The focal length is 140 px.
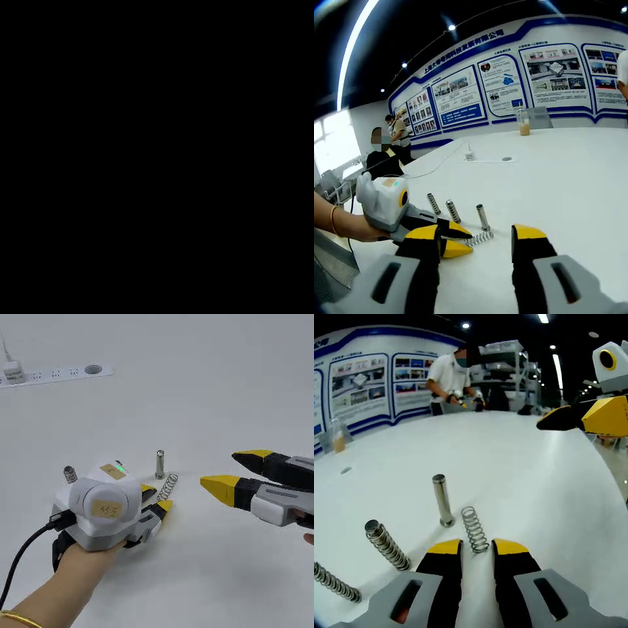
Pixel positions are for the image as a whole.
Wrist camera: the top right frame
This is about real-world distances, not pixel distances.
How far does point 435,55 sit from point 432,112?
1.382 m

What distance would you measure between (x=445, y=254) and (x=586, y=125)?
230.6 cm

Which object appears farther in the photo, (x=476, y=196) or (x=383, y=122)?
(x=383, y=122)

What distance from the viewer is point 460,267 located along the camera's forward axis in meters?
0.161

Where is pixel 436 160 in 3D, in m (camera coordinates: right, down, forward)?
(-0.205, 0.020, 0.786)

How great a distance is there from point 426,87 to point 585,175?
338.4 centimetres

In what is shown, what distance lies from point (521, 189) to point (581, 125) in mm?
2044

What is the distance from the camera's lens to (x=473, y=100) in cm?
238.7

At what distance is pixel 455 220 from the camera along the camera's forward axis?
26.4 cm

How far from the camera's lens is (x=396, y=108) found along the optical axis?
383.8 centimetres

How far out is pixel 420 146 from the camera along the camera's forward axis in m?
3.848

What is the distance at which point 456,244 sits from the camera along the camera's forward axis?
184 mm

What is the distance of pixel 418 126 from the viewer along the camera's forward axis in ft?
11.585

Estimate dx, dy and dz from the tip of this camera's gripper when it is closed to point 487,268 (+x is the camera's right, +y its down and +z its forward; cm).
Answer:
(1.3, 9.7, 2.9)

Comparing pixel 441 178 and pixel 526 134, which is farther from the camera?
pixel 526 134

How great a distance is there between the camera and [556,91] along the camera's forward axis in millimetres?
1572

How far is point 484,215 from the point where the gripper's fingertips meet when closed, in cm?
10.5

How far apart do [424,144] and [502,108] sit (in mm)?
2417

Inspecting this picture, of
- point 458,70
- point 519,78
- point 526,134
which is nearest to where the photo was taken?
point 526,134

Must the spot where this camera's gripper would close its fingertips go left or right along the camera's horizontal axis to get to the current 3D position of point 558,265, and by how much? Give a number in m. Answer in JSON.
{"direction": "right", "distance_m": 0.038}

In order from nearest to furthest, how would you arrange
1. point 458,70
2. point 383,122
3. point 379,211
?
point 379,211 < point 458,70 < point 383,122

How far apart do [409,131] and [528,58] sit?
3611 millimetres

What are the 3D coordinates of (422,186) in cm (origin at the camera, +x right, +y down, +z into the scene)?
(-18.3, 10.9, 49.2)

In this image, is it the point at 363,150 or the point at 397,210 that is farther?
the point at 363,150

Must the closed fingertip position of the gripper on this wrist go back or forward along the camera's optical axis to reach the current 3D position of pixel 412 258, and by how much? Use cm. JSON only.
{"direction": "back", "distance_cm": 7.0}

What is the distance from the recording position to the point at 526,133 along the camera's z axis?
82.2 cm

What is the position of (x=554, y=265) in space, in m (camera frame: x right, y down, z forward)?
(0.045, 0.059, 0.046)
